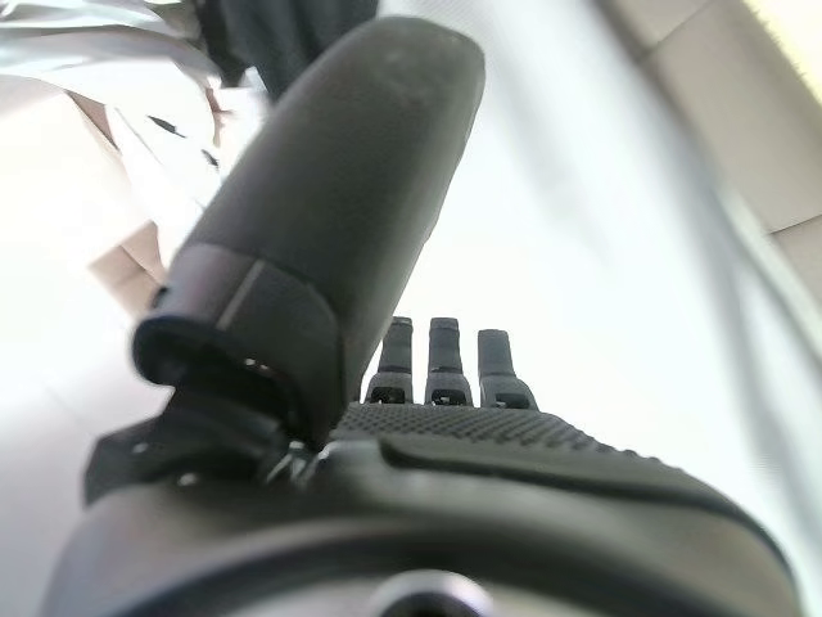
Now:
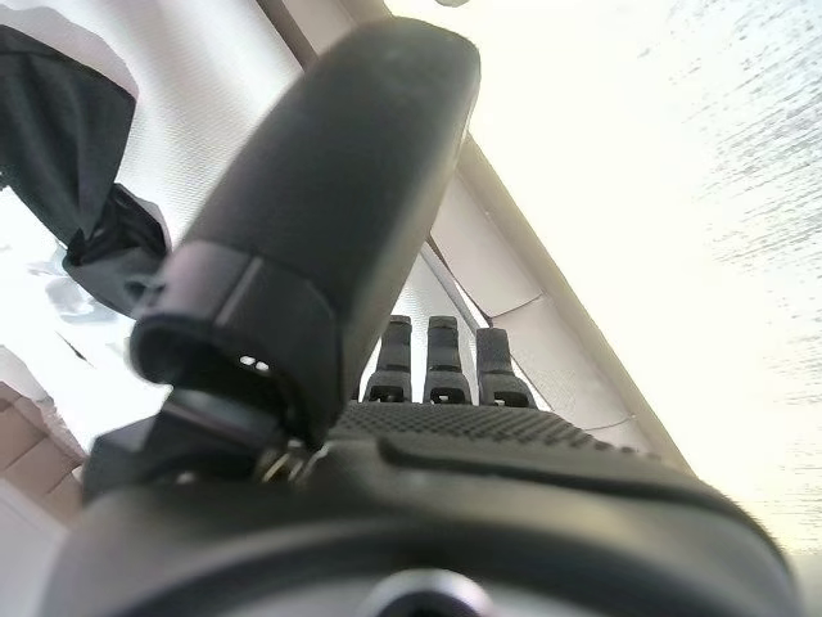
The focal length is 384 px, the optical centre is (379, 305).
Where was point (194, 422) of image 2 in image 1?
on the gripper
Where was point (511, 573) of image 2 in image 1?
on the gripper
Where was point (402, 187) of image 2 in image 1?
on the gripper
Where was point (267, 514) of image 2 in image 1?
on the gripper
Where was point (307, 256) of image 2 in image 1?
on the gripper
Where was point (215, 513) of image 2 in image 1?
on the gripper
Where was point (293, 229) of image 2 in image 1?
on the gripper
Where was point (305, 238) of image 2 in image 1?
on the gripper
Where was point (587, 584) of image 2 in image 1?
on the gripper
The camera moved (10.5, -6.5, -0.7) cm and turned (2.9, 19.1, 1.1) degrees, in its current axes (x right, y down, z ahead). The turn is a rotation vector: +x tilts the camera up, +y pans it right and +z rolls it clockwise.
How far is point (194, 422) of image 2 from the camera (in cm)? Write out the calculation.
In image 1: it moves with the camera, so can't triangulate
Estimated depth: about 4.8 cm
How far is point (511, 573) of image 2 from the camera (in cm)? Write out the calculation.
In image 1: it moves with the camera, so can't triangulate
Estimated depth: about 4.2 cm
